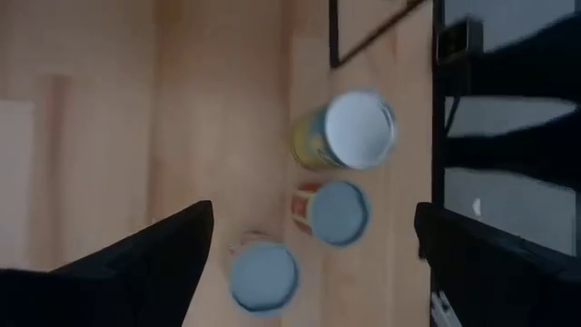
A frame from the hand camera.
[request] I need to center on the can at (343, 137). Shift left or right?
(A) right
(B) left
[reply] A
